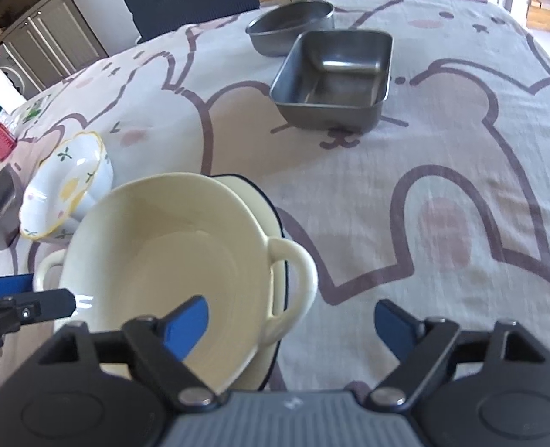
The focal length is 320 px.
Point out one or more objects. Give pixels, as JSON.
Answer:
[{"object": "plate", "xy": [249, 199]}]

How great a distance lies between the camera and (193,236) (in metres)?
0.235

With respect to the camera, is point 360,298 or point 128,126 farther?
point 128,126

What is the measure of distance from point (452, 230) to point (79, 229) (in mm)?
294

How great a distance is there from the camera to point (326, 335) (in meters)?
0.211

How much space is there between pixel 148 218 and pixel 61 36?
2630 mm

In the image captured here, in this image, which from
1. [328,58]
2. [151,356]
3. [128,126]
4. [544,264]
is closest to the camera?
[151,356]

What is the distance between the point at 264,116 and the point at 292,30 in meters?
0.120

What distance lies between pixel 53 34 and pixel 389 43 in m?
2.693

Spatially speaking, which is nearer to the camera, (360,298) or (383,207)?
(360,298)

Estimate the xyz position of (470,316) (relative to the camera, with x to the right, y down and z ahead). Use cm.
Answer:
(13.4, 6.4, 18.8)

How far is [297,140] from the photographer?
0.301m

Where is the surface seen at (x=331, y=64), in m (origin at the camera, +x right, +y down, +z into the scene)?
(0.063, -0.182, 0.336)

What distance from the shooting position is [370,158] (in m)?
0.270

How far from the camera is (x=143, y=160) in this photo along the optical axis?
34.8 centimetres

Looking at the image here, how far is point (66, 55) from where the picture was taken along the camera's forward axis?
6.410 feet

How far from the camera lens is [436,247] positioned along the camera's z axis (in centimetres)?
21.8

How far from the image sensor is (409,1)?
0.395 m
